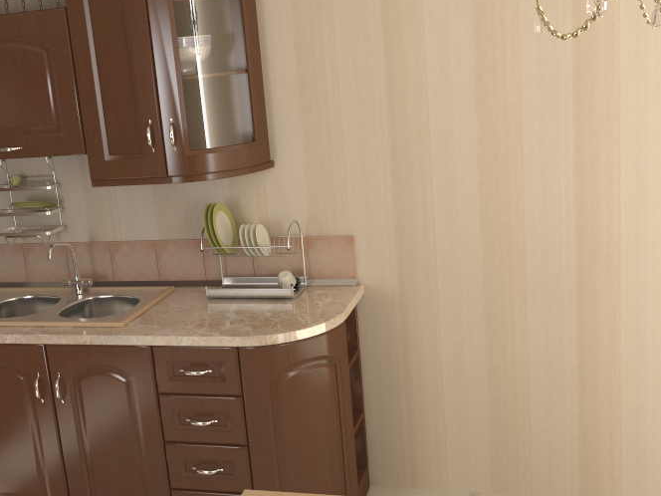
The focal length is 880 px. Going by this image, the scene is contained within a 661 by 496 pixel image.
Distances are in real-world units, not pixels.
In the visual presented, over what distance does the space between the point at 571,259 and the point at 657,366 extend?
18.8 inches

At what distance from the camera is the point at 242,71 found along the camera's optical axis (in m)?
3.09

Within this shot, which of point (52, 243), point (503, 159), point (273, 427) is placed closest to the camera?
point (273, 427)

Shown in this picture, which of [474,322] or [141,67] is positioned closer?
[141,67]

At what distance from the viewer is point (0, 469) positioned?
3187 millimetres

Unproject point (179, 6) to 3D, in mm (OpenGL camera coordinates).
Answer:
(-505, 809, -2937)

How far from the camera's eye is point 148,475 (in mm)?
3030

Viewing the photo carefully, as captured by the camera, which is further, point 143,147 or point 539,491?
point 539,491

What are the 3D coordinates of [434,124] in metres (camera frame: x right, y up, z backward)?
(0.36, 0.43, -3.11)

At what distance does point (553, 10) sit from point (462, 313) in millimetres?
1093

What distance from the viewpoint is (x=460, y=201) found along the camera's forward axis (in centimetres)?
315

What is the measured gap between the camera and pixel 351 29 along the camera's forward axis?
309 centimetres

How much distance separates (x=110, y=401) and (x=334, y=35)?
1.50 metres

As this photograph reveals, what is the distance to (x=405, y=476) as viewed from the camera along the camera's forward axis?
346cm

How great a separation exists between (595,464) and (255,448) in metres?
1.27

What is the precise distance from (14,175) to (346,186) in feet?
4.56

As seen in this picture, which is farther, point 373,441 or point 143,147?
point 373,441

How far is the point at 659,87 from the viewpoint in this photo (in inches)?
115

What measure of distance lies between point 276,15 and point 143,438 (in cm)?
155

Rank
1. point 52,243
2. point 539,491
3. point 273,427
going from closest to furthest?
point 273,427 < point 539,491 < point 52,243

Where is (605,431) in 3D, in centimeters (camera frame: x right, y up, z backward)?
(99, -66, -323)

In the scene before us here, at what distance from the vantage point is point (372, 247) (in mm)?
3267

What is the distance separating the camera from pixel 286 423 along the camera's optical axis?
289 cm
